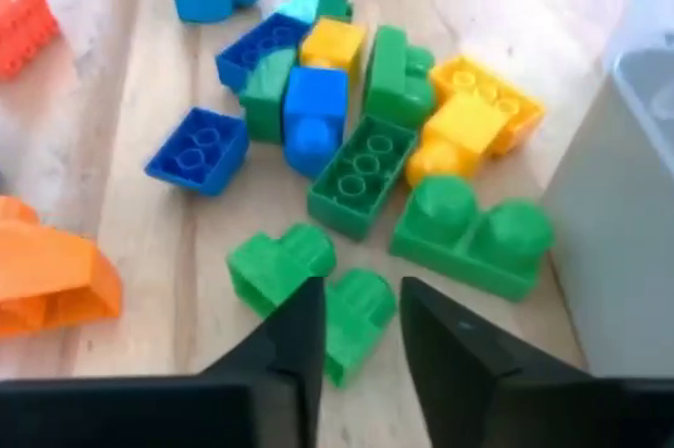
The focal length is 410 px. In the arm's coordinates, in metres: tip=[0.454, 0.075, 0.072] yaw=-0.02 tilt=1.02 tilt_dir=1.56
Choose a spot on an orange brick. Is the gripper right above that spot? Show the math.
Orange brick: at (18, 278)
Going straight down, the gripper lands at: (356, 350)
Error right in the picture ≈ -0.122 m
Error up in the picture ≈ 0.021 m
Picture right, in the arm's axes = (cos(yaw), sin(yaw)) = (cos(-0.02), sin(-0.02)) = (1.000, -0.020)
Picture up, in the arm's axes = (-sin(yaw), cos(yaw)) = (0.020, 1.000)
Move = error right × picture right + error up × picture up = -0.122 × (1.000, -0.020) + 0.021 × (0.020, 1.000) = (-0.122, 0.023) m
New position = tip + move = (0.454, 0.075) + (-0.122, 0.023) = (0.332, 0.098) m
Length of the move = √((-0.122)² + 0.023²) = 0.124 m
Lined up (within 0.02 m)? 0.124 ≥ 0.02, so no
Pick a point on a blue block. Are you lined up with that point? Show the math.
Blue block: at (198, 160)
Going straight down, the gripper lands at: (356, 350)
Error right in the picture ≈ -0.075 m
Error up in the picture ≈ 0.096 m
Picture right, in the arm's axes = (cos(yaw), sin(yaw)) = (cos(-0.02), sin(-0.02)) = (1.000, -0.020)
Picture up, in the arm's axes = (-sin(yaw), cos(yaw)) = (0.020, 1.000)
Move = error right × picture right + error up × picture up = -0.075 × (1.000, -0.020) + 0.096 × (0.020, 1.000) = (-0.073, 0.098) m
New position = tip + move = (0.454, 0.075) + (-0.073, 0.098) = (0.381, 0.173) m
Length of the move = √((-0.073)² + 0.098²) = 0.122 m
Lined up (within 0.02 m)? 0.122 ≥ 0.02, so no
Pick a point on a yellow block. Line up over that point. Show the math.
Yellow block: at (335, 40)
Going straight down, the gripper lands at: (356, 350)
Error right in the picture ≈ -0.007 m
Error up in the picture ≈ 0.179 m
Picture right, in the arm's axes = (cos(yaw), sin(yaw)) = (cos(-0.02), sin(-0.02)) = (1.000, -0.020)
Picture up, in the arm's axes = (-sin(yaw), cos(yaw)) = (0.020, 1.000)
Move = error right × picture right + error up × picture up = -0.007 × (1.000, -0.020) + 0.179 × (0.020, 1.000) = (-0.003, 0.179) m
New position = tip + move = (0.454, 0.075) + (-0.003, 0.179) = (0.451, 0.254) m
Length of the move = √((-0.003)² + 0.179²) = 0.179 m
Lined up already (within 0.02 m)? 0.179 ≥ 0.02, so no
